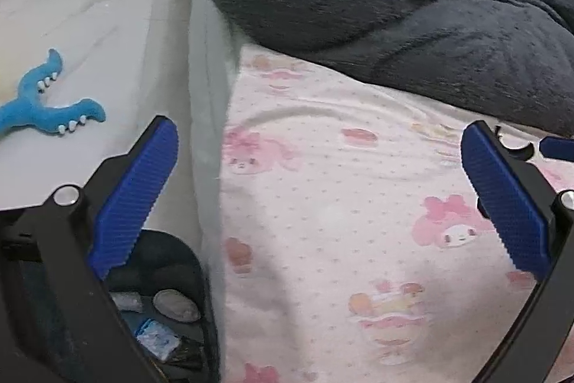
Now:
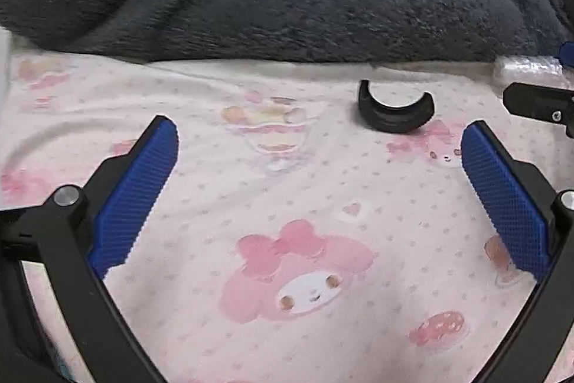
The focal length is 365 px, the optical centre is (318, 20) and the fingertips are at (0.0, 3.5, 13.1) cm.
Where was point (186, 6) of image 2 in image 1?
[403, 52]
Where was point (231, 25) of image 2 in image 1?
[428, 73]
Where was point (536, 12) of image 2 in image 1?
out of view
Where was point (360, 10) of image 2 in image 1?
[504, 82]
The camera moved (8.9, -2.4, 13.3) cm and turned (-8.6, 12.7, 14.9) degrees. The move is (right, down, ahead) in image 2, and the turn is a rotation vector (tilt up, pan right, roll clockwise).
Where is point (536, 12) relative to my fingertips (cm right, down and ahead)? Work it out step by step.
Match in image 1: out of view, so can't triangulate
Estimated depth ~ 28.1 cm
Right of the camera ~ 19.3 cm
Down from the camera ~ -0.8 cm
Offset = (right, down, depth) - fingertips = (19.3, -0.8, 28.1) - (0.0, 3.5, 13.1) = (19.3, -4.3, 15.0) cm
If I closed now, would that point be between the fingertips? no
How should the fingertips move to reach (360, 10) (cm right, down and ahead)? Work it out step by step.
Match in image 1: (504, 82)
Lens distortion: too large to triangulate
Estimated depth ~ 24.9 cm
Right of the camera = (x - centre x) * depth / focal length = (360 - 318) * 24.9 / 365 = 2.9 cm
Down from the camera = (y - centre y) * depth / focal length = (10 - 20) * 24.9 / 365 = -0.7 cm
Offset = (right, down, depth) - fingertips = (2.9, -0.7, 24.9) - (0.0, 3.5, 13.1) = (2.9, -4.2, 11.8) cm
If I closed now, would that point be between the fingertips? no
